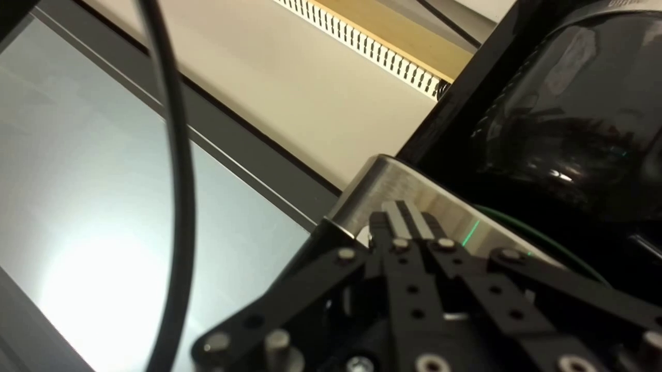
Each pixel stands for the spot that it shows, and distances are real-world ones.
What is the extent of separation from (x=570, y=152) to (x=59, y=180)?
0.822 m

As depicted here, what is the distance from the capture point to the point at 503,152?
8.70 inches

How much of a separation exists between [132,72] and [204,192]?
0.236 meters

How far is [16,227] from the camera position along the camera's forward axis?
27.99 inches

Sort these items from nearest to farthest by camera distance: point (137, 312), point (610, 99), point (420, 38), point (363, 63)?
point (610, 99), point (420, 38), point (363, 63), point (137, 312)

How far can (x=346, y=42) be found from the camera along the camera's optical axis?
54.9cm

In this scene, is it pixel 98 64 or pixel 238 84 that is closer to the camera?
pixel 238 84

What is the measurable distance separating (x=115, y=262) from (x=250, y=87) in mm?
407

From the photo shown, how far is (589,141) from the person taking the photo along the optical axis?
0.201 metres

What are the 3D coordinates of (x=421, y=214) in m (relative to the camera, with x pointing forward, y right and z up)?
(0.158, 0.037, -0.011)

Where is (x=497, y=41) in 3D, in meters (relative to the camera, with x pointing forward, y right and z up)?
(0.261, 0.113, 0.100)

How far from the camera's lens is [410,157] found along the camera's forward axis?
0.823 ft

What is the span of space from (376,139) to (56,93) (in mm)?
647

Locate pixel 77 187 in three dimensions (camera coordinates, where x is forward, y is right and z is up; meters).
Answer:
(0.713, -0.478, -0.001)

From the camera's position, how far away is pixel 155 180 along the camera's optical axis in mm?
700

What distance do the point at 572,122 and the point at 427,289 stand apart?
0.537 ft

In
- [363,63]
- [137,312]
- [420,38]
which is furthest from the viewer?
[137,312]

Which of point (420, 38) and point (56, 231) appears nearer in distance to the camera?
point (420, 38)

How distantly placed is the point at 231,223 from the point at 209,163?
0.335 feet

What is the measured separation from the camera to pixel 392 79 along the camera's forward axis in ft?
1.776

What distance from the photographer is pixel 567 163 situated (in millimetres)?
205

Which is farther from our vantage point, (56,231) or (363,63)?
(56,231)

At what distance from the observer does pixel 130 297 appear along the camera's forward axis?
677mm
